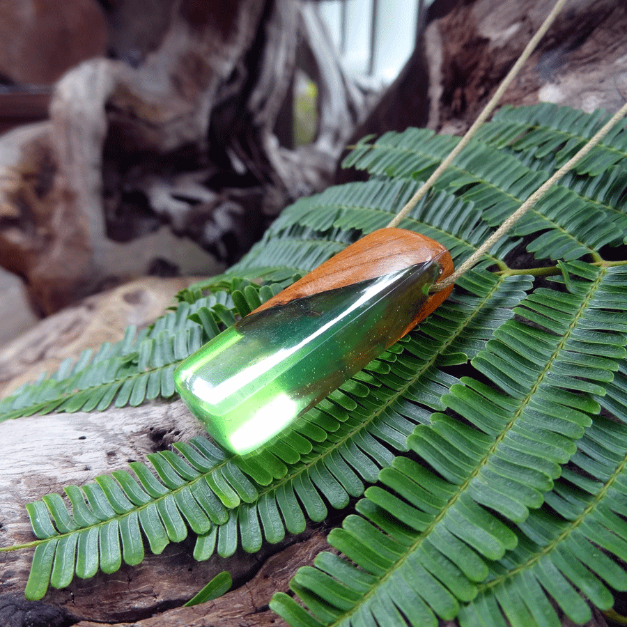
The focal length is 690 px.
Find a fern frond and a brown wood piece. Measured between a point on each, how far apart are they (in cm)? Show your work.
Fern frond: pixel (277, 467), depth ≈ 9.3 cm
Brown wood piece: pixel (373, 266), depth ≈ 10.2 cm
Gap across the image ≈ 3.1 cm
Depth gap = 10.2 - 9.3 = 0.9 cm
Straight-line distance = √(gap across the image² + depth gap²) = √(3.1² + 0.9²) = 3.2 cm
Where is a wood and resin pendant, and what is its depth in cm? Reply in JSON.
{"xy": [312, 337], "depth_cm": 9.5}
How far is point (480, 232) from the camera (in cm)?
11.4
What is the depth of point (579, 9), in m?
0.15
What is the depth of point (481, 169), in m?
0.13
